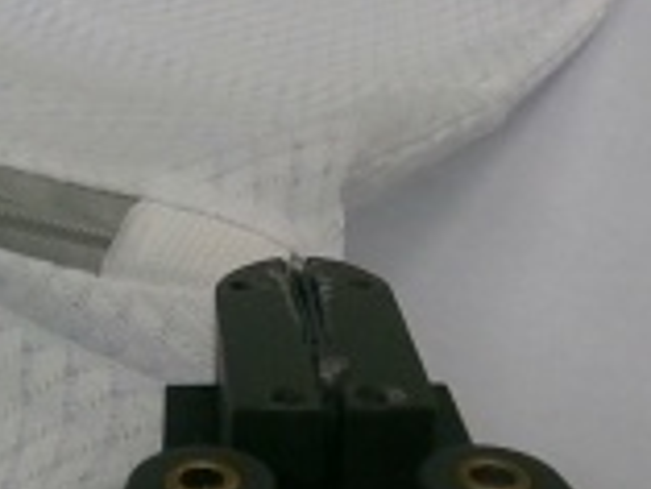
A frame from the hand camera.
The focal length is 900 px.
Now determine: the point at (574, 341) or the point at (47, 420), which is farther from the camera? The point at (574, 341), it's more distant.
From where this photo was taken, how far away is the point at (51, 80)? Estimated at 9.3 inches.
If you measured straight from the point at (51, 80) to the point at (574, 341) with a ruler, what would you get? Looks like 5.8 inches.
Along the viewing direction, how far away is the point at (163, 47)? Estimated at 10.0 inches.
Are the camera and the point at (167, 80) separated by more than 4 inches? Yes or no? Yes
